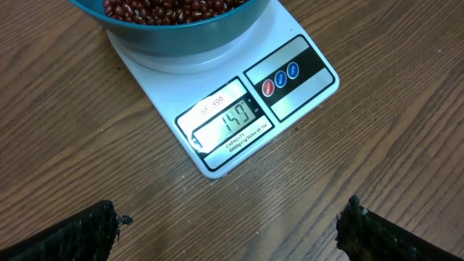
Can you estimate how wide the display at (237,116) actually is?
20 millimetres
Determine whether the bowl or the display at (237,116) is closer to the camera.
the bowl
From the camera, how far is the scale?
206 millimetres
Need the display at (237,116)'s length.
52 millimetres
